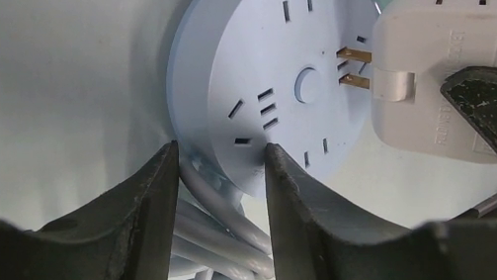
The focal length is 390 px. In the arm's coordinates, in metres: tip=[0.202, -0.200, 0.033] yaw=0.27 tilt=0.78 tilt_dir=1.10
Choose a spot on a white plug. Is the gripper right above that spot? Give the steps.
White plug: at (430, 34)
Spot straight below the gripper: (220, 151)
Error right in the picture ≈ 0.059 m
Error up in the picture ≈ 0.045 m
Picture right, in the arm's axes = (cos(yaw), sin(yaw)) = (cos(0.27), sin(0.27)) = (0.964, 0.267)
Picture up, in the arm's axes = (-sin(yaw), cos(yaw)) = (-0.267, 0.964)
Move = error right × picture right + error up × picture up = 0.059 × (0.964, 0.267) + 0.045 × (-0.267, 0.964) = (0.045, 0.059) m
New position = tip + move = (0.202, -0.200) + (0.045, 0.059) = (0.247, -0.141) m
Distance to move = √(0.045² + 0.059²) = 0.074 m
Lined up (within 0.02 m)? 0.074 ≥ 0.02, so no
